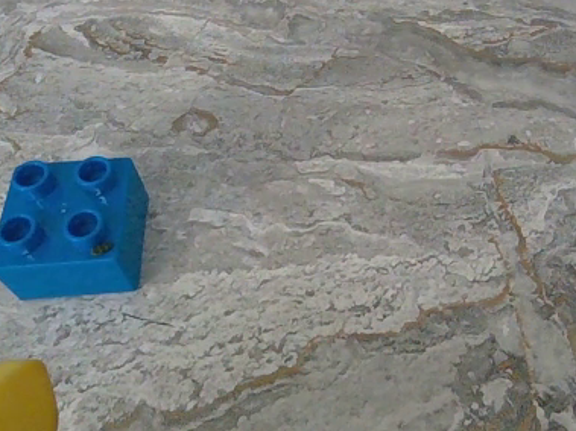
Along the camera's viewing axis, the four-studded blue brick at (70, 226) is 15.1 cm out.
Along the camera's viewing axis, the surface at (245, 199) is 17.9 cm out.
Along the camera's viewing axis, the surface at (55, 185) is 16.1 cm out.
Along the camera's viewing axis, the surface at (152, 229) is 17.6 cm out.
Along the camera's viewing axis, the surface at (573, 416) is 14.1 cm out.
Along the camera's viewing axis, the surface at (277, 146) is 18.9 cm out.
